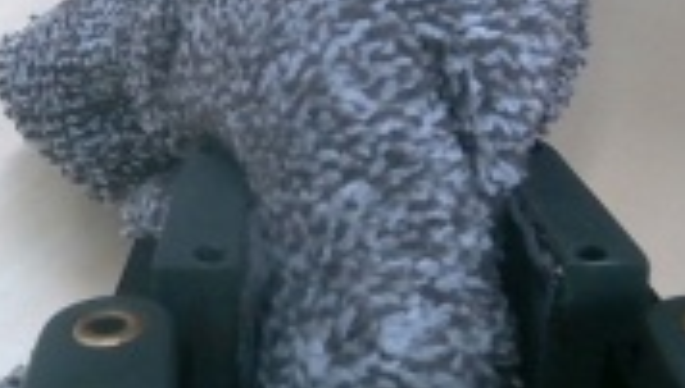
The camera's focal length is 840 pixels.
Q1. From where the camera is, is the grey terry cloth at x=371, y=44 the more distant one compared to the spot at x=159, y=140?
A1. nope

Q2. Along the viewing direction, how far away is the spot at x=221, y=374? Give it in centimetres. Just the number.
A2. 7.3

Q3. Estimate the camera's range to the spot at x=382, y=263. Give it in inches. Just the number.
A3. 3.0

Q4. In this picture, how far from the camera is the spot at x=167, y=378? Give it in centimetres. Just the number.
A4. 6.3

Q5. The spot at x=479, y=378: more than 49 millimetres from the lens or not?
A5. yep

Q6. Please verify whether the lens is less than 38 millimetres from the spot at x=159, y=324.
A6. nope

